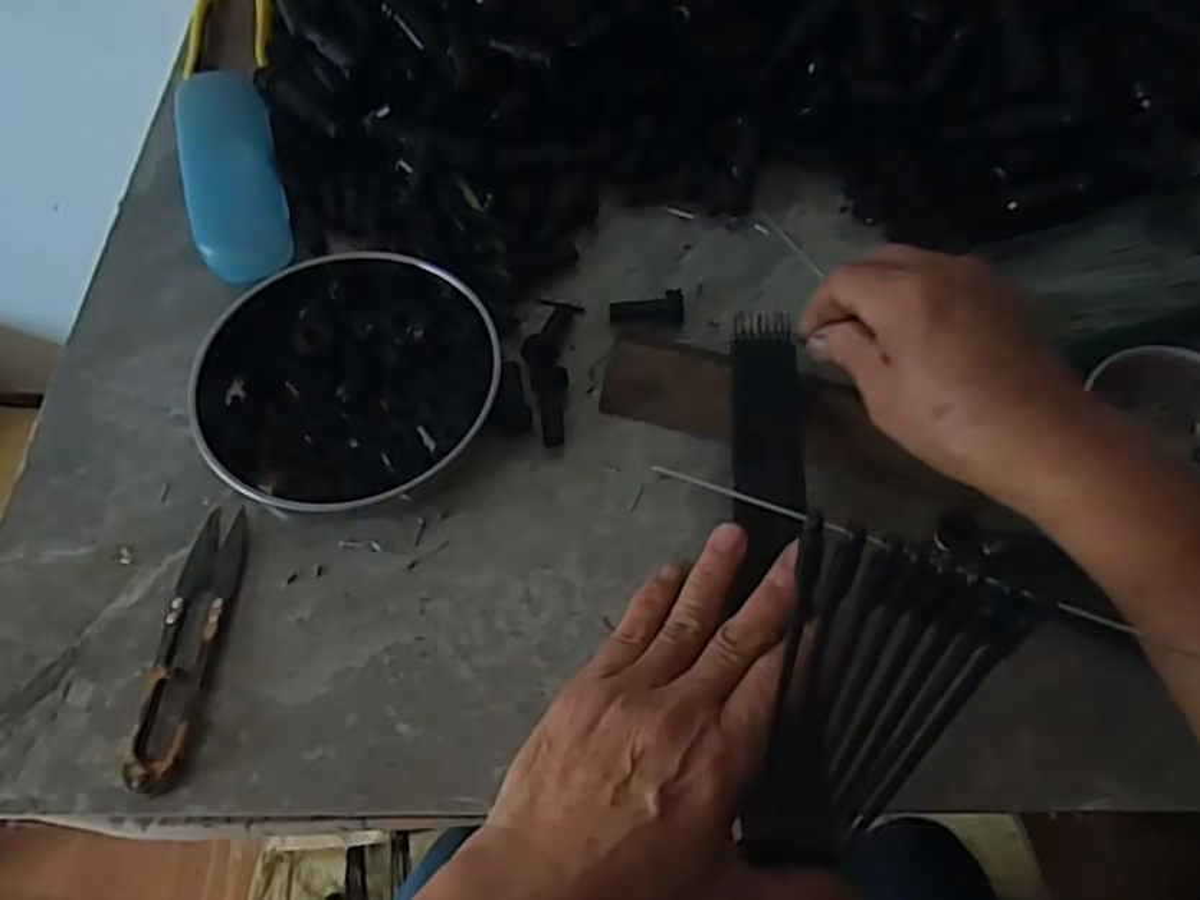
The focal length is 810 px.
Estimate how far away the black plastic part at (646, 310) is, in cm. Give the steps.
Edge pixels: (608, 308), (684, 308)
True size ≈ 3.9 cm
Size in the image = 684 - 608 = 76 px
Depth = focal length · true size / size in the image = 810 · 3.9 / 76 = 41.6 cm
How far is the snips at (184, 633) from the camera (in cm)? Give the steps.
Edge pixels: (241, 507), (149, 795)
True size ≈ 12.7 cm
Size in the image = √((241 - 149)² + (795 - 507)²) = 302 px
Depth = focal length · true size / size in the image = 810 · 12.7 / 302 = 34.1 cm
